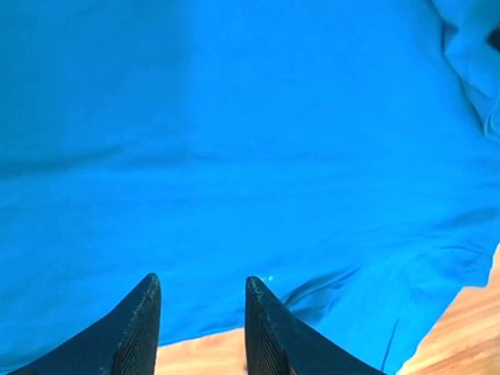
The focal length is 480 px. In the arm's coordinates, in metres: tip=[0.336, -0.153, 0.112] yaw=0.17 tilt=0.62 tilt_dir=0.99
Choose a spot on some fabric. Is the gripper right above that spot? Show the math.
Fabric: pixel (54, 114)
Spot straight below the gripper: (111, 189)
Gap right in the picture ≈ -0.022 m
Gap up in the picture ≈ 0.038 m
Picture right, in the arm's axes = (cos(yaw), sin(yaw)) = (cos(0.17), sin(0.17)) = (0.986, 0.169)
Picture up, in the arm's axes = (-sin(yaw), cos(yaw)) = (-0.169, 0.986)
Move = gap right × picture right + gap up × picture up = -0.022 × (0.986, 0.169) + 0.038 × (-0.169, 0.986) = (-0.028, 0.034) m
Target = tip + move = (0.336, -0.153) + (-0.028, 0.034) = (0.308, -0.119) m
Distance to move = √((-0.028)² + 0.034²) = 0.044 m
Lined up (within 0.02 m)? 0.044 ≥ 0.02, so no
